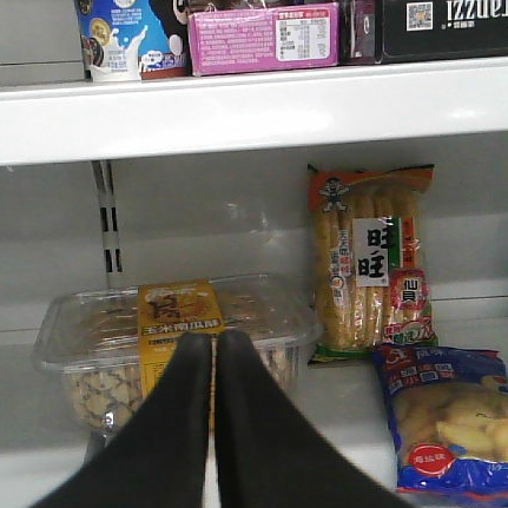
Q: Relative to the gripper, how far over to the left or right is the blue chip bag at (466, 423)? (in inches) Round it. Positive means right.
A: 8
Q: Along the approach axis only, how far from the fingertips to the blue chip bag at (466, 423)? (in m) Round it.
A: 0.25
